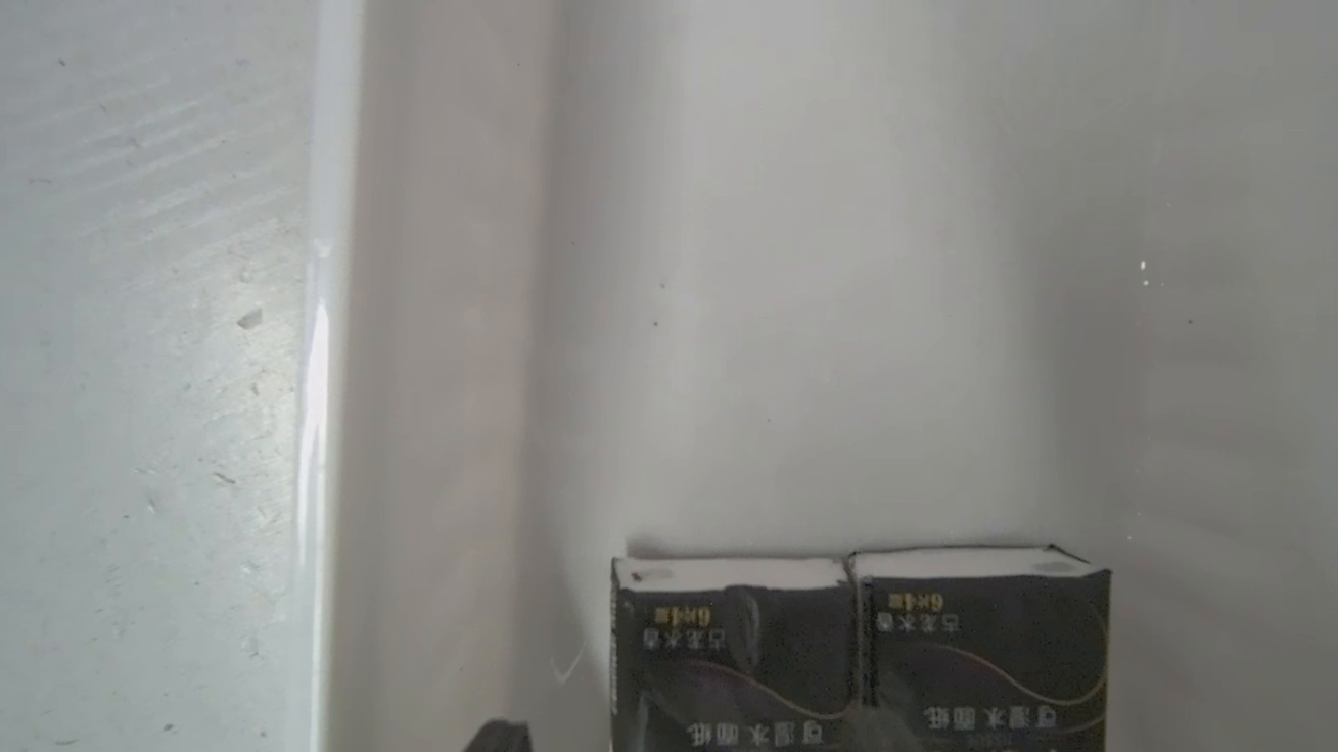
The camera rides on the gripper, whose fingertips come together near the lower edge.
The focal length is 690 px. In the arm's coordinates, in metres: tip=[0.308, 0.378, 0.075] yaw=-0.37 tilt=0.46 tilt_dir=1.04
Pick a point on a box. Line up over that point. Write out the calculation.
Box: pixel (980, 622)
Going straight down, the gripper lands at: (636, 622)
Offset right in the picture ≈ 0.067 m
Offset up in the picture ≈ -0.001 m
Picture right, in the arm's axes = (cos(yaw), sin(yaw)) = (cos(-0.37), sin(-0.37)) = (0.932, -0.362)
Picture up, in the arm's axes = (-sin(yaw), cos(yaw)) = (0.362, 0.932)
Move = offset right * picture right + offset up * picture up = 0.067 * (0.932, -0.362) + (-0.001) * (0.362, 0.932) = (0.062, -0.025) m
New position = tip + move = (0.308, 0.378) + (0.062, -0.025) = (0.370, 0.353) m
Distance to move = sqrt(0.062^2 + (-0.025)^2) = 0.067 m
Lined up to begin with (within 0.02 m)? 0.067 >= 0.02, so no
